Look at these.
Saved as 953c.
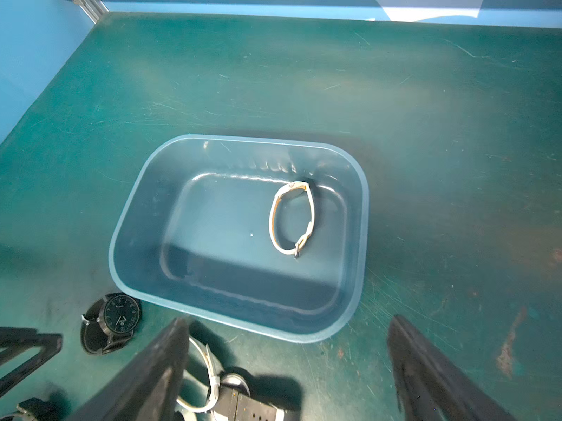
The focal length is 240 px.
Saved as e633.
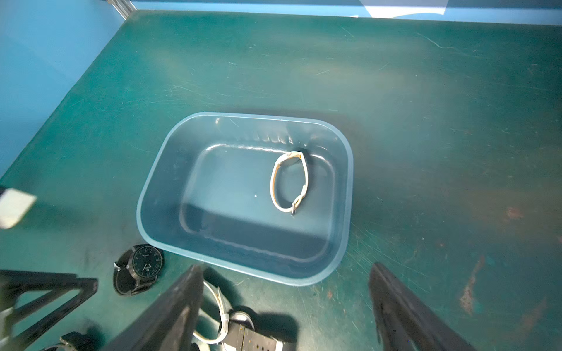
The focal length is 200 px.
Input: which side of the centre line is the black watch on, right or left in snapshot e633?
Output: left
